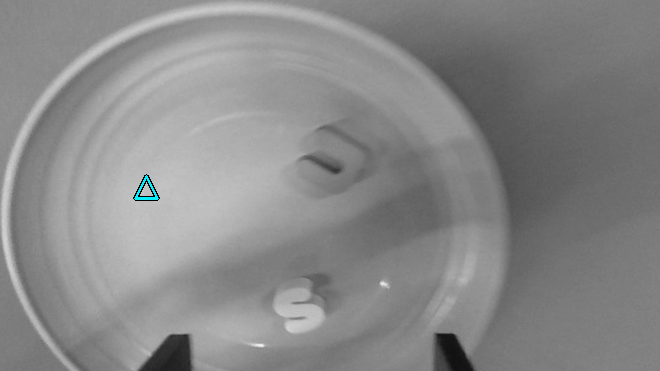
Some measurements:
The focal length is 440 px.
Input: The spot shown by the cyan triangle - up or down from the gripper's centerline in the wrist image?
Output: Up.
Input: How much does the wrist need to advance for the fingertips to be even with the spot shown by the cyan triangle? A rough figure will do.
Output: 1 inch.
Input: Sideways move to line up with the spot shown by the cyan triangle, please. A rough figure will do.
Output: Left 3 inches.
